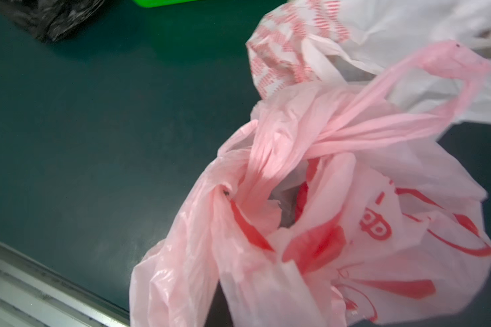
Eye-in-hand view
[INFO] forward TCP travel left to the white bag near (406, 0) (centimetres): 21.3
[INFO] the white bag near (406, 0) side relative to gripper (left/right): right
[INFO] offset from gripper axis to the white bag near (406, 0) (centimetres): 18.3 to the right, 11.3 up
